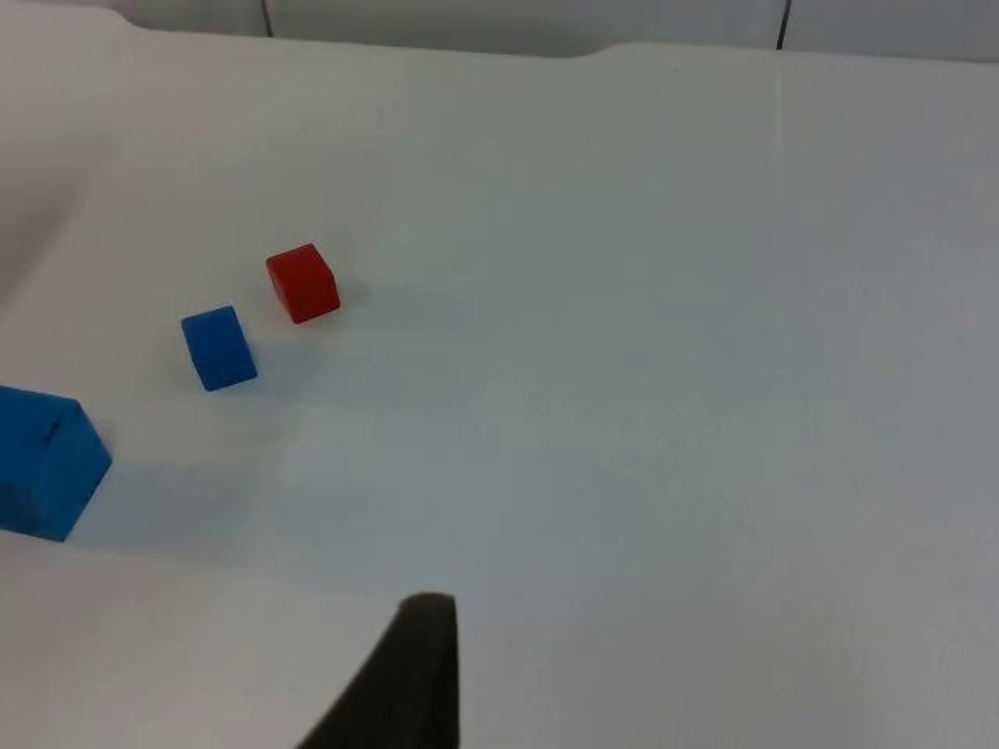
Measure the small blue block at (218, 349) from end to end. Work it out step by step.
Physical span ≈ 3.9 cm
Edge pixels: (206, 312), (230, 383)
Span in pixels = √((230 − 206)² + (383 − 312)²) = 75 px
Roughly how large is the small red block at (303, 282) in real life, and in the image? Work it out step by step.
Physical span ≈ 3.9 cm
Edge pixels: (292, 250), (316, 316)
Span in pixels = √((316 − 292)² + (316 − 250)²) = 70 px
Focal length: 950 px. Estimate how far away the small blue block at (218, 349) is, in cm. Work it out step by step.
Depth = focal length × physical span / span in pixels = 950 × 3.9 / 75 = 49.4 cm
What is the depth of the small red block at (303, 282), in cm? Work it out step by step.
Depth = focal length × physical span / span in pixels = 950 × 3.9 / 70 = 52.9 cm
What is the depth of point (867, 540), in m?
0.44
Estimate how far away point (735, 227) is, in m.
0.59
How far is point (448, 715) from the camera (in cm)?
10.2
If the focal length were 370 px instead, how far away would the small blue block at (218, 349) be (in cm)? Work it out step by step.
Depth = focal length × physical span / span in pixels = 370 × 3.9 / 75 = 19.2 cm
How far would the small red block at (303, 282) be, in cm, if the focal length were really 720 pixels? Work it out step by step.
Depth = focal length × physical span / span in pixels = 720 × 3.9 / 70 = 40.1 cm
